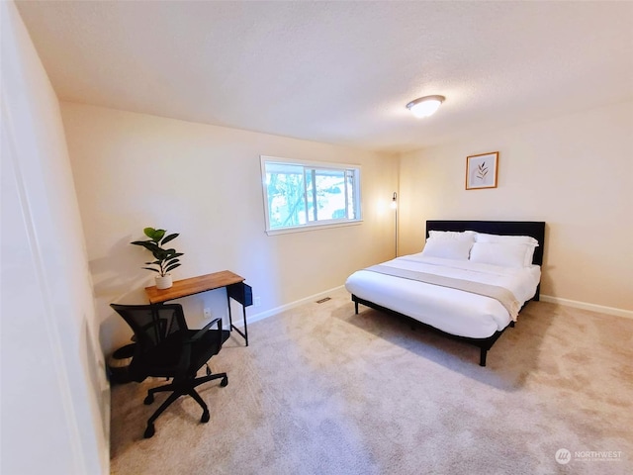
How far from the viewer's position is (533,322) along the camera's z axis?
278 cm

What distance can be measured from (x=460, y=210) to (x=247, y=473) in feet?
13.3

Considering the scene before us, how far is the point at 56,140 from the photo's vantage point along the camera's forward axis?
166 centimetres

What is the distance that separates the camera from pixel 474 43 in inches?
58.6

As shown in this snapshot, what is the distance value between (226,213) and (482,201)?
11.8 feet

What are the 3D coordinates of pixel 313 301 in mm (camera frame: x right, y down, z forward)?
(-51, 935, 3668)

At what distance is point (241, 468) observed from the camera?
1384 mm

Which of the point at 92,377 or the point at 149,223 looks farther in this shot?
the point at 149,223

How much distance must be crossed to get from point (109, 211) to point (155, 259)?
1.85 ft

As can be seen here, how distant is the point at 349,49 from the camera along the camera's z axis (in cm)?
151

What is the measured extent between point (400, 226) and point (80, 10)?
4635 mm

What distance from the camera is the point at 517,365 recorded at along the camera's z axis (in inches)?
82.0

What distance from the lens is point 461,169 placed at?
152 inches

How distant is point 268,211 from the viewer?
315 cm

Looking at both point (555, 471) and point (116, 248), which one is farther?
point (116, 248)

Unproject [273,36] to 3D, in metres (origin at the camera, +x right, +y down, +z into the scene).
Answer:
(-0.24, -1.10, 1.37)

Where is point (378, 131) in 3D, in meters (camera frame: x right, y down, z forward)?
(0.78, -1.34, 3.15)

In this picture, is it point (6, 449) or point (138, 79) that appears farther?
point (138, 79)

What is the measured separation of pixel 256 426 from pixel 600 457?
1950mm

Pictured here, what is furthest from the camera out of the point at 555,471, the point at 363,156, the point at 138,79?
the point at 363,156

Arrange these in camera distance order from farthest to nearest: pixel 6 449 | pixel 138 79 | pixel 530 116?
pixel 530 116
pixel 138 79
pixel 6 449

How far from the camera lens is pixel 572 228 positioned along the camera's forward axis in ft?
9.86

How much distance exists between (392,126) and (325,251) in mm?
1918
